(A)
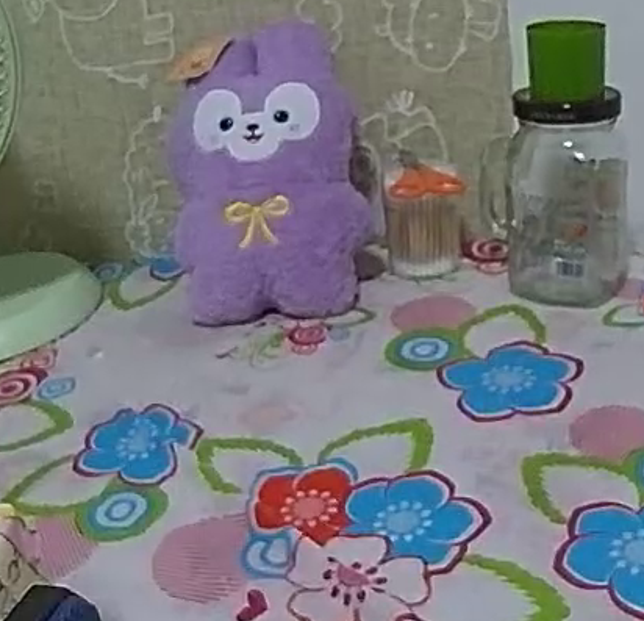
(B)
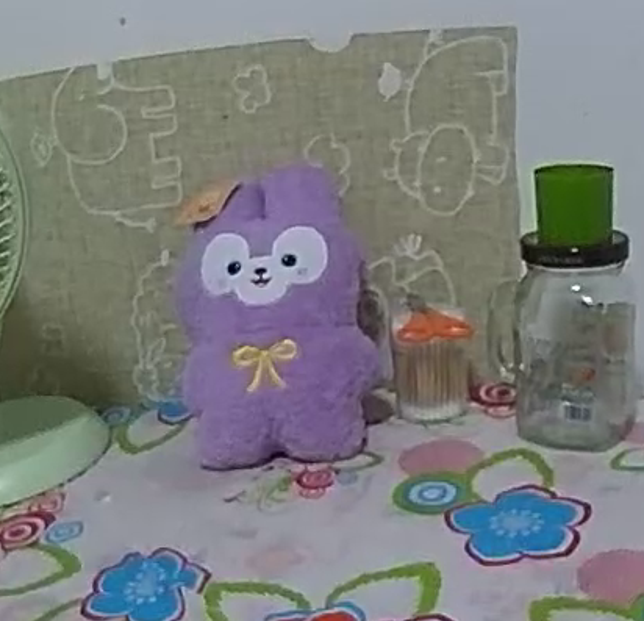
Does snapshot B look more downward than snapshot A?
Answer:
No
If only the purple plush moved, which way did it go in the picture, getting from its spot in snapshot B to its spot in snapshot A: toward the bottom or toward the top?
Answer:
Toward the top
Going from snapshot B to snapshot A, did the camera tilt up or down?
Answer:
Down
